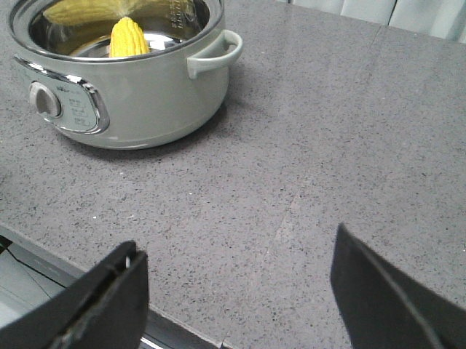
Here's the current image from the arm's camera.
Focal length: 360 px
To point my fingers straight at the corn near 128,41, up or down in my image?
Up
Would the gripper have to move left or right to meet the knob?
Left
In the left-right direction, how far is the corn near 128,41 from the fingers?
Left 0.130 meters
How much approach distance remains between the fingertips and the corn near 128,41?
0.364 meters
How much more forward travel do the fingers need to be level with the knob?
0.268 meters
